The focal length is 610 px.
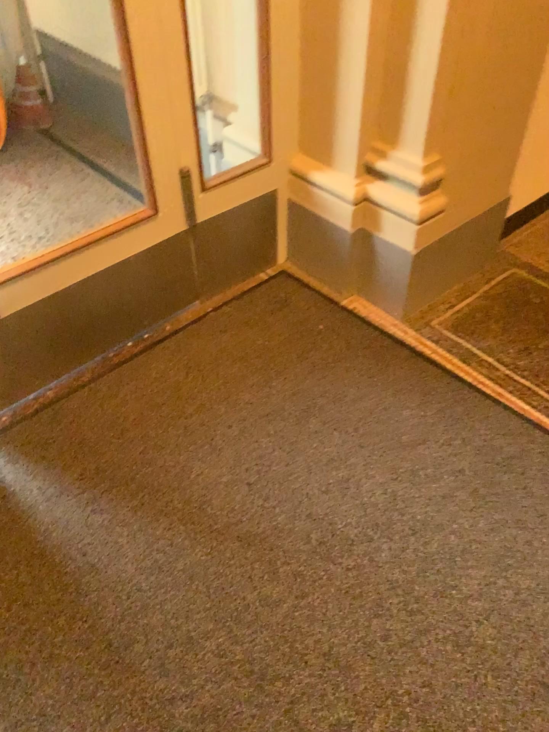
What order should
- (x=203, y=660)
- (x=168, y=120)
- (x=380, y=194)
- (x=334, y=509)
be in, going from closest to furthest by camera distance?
(x=203, y=660) → (x=334, y=509) → (x=168, y=120) → (x=380, y=194)

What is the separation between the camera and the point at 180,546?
151 centimetres

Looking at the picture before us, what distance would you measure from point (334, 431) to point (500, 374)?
59 cm

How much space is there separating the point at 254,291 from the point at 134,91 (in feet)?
2.82

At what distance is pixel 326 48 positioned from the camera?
70.9 inches

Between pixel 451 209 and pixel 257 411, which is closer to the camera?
pixel 257 411

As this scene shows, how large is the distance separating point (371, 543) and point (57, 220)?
1977 mm

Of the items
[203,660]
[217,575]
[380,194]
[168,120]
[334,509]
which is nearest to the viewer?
[203,660]

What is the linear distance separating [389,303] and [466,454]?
63 centimetres

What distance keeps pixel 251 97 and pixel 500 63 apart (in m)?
0.85

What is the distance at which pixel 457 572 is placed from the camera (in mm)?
1450

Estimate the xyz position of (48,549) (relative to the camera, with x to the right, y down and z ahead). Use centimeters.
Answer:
(-56, 47, 150)

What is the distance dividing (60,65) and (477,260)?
246 centimetres

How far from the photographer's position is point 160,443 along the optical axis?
175 centimetres

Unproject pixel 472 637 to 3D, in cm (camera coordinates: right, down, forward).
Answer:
(44, 61, 134)

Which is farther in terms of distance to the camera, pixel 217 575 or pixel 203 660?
pixel 217 575

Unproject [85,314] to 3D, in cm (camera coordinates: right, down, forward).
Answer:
(-58, -14, 188)

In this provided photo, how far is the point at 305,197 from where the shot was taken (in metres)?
2.10

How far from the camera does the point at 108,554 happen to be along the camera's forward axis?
1.49m

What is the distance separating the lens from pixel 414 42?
1.63m

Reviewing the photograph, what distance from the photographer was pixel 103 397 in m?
1.89

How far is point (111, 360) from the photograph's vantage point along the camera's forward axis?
2004 mm

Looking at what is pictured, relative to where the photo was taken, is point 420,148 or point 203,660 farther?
point 420,148
